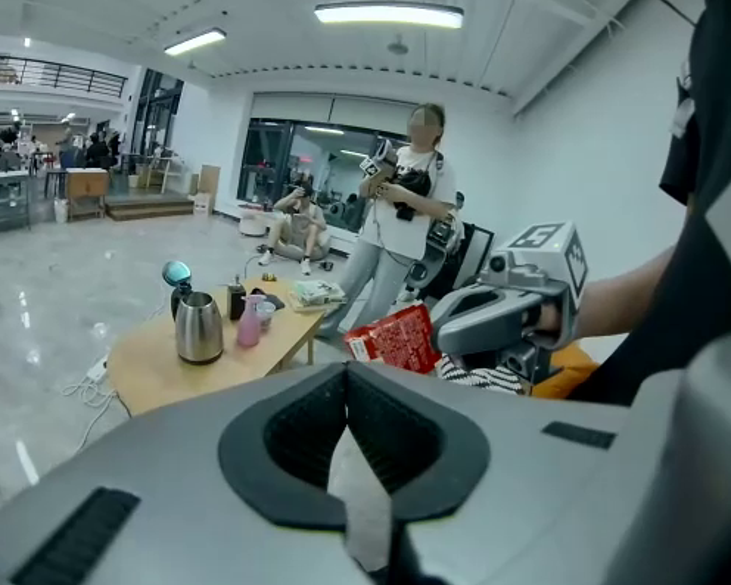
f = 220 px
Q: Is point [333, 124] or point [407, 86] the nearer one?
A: point [407, 86]
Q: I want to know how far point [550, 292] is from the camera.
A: 0.16 m
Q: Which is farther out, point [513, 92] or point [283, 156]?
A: point [283, 156]
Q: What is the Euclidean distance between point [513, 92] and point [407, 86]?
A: 1.50 m
